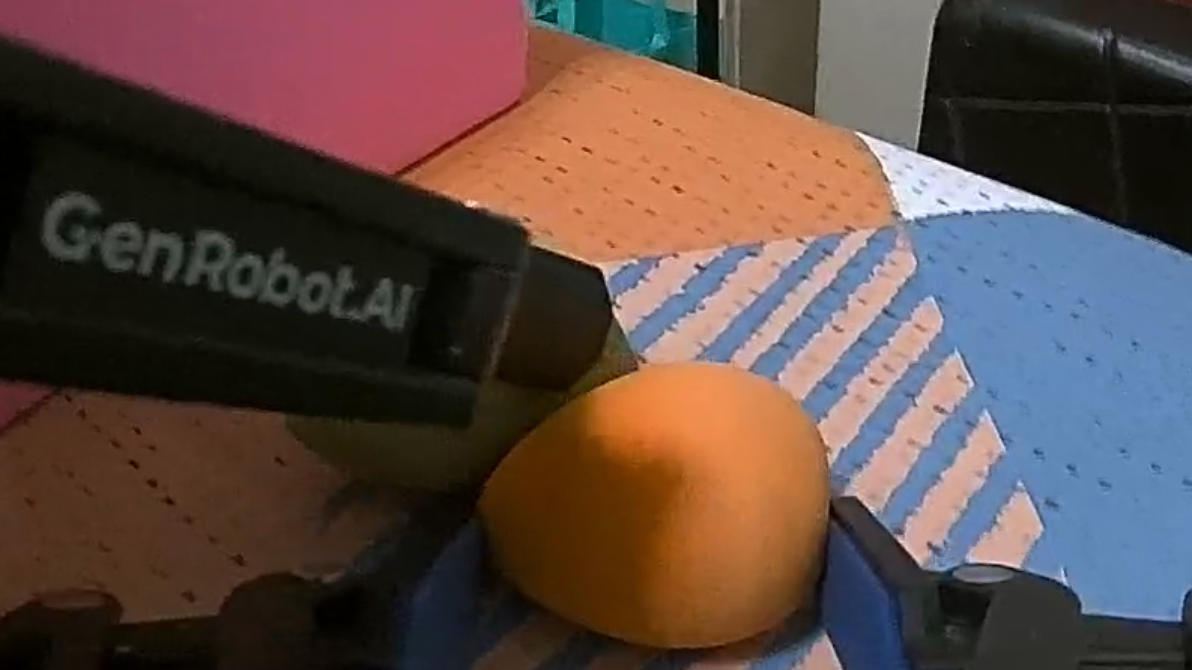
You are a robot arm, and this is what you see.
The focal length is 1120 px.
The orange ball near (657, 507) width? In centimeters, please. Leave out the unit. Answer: 4.7
